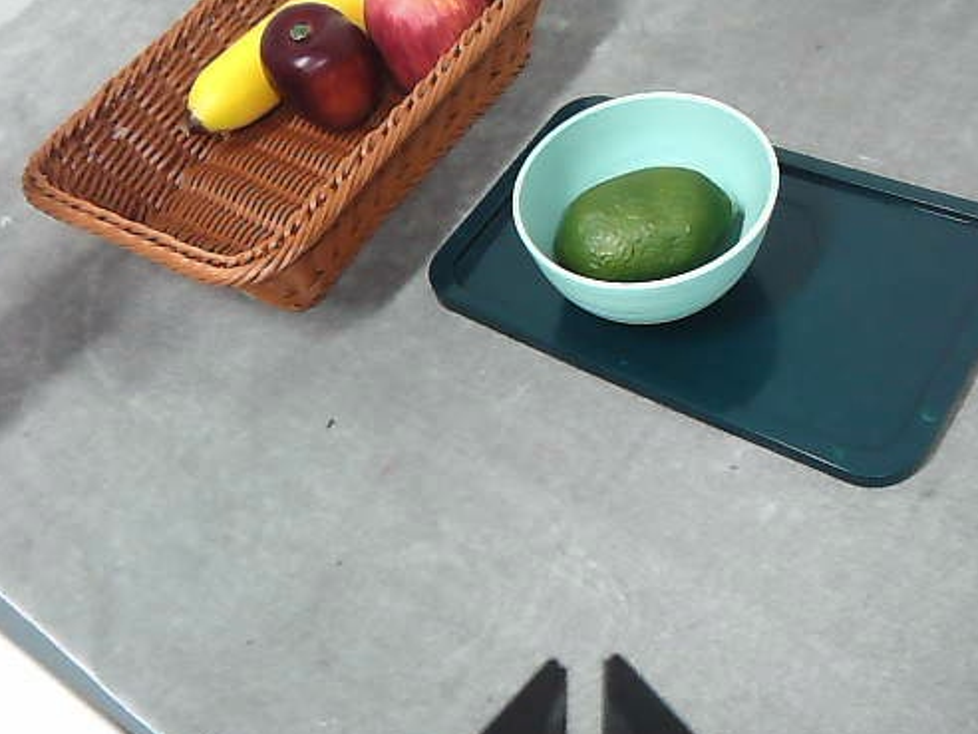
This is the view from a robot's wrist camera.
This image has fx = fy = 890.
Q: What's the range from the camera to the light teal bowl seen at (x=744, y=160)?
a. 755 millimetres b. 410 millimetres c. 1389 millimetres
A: b
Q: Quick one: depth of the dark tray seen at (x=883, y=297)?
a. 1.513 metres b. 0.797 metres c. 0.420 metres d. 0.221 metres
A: c
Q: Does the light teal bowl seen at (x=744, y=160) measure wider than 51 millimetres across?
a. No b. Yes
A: b
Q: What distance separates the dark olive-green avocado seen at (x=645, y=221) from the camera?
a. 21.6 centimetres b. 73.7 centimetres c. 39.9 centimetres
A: c
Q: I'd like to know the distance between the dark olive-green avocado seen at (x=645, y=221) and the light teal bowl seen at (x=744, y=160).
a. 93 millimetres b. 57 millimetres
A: b
